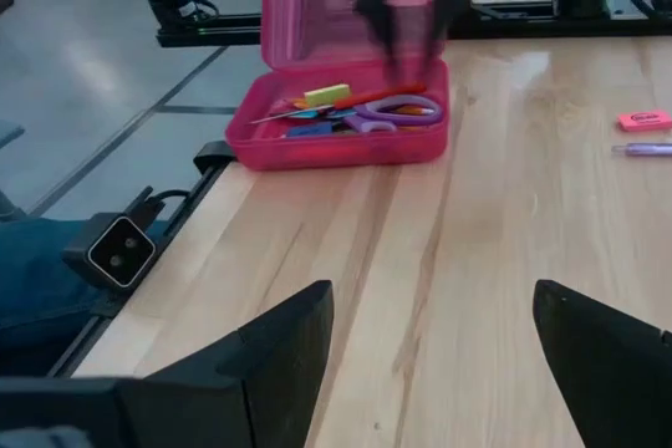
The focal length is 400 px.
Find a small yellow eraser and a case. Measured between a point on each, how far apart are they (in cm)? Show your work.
Small yellow eraser: at (321, 97), depth ≈ 43.8 cm
Case: at (321, 54), depth ≈ 48.8 cm
Difference across the image ≈ 7.0 cm
Depth difference = 48.8 − 43.8 = 5.0 cm
Distance = √(difference across the image² + depth difference²) = √(7.0² + 5.0²) = 8.6 cm
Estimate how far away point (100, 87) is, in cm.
255.4
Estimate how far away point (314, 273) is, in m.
0.310
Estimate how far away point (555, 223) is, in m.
0.313
